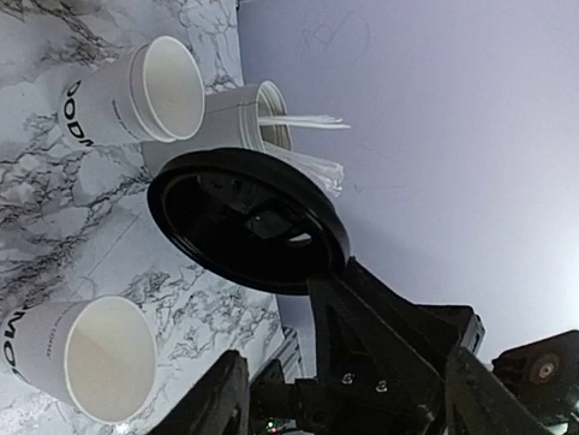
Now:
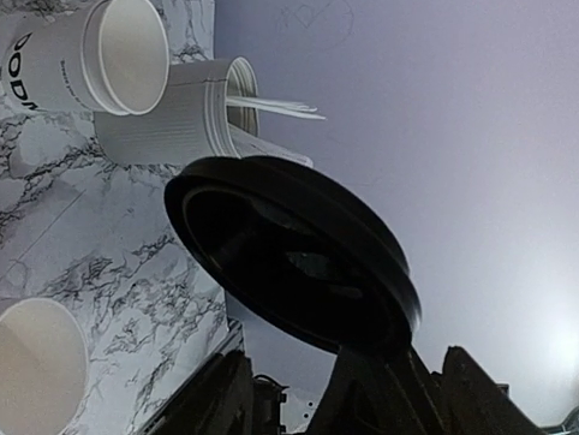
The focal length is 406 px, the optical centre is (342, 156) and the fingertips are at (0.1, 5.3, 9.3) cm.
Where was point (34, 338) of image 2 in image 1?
[108, 333]
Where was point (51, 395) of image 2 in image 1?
[124, 385]
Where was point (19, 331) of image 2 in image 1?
[96, 326]
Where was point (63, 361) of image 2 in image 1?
[134, 354]
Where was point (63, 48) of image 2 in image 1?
[112, 90]
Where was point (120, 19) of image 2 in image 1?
[159, 60]
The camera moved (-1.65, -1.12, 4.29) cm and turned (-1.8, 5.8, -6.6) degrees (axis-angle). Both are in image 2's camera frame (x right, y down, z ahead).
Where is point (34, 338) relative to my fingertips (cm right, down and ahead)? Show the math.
Match in image 1: (108, 333)
Lens distortion: too large to triangulate
Depth by eye ≈ 19.1 cm
Right of the camera ≈ -19.8 cm
Down from the camera ≈ 11.7 cm
Offset = (right, down, depth) - fingertips = (-19.8, 11.7, 19.1) - (0.1, 5.3, 9.3) = (-19.9, 6.4, 9.8) cm
Between the fingers? no
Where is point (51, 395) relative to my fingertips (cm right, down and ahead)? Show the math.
Match in image 1: (124, 385)
Lens distortion: too large to triangulate
Depth by eye ≈ 18.0 cm
Right of the camera ≈ -18.4 cm
Down from the camera ≈ 15.1 cm
Offset = (right, down, depth) - fingertips = (-18.4, 15.1, 18.0) - (0.1, 5.3, 9.3) = (-18.5, 9.8, 8.7) cm
Between the fingers? no
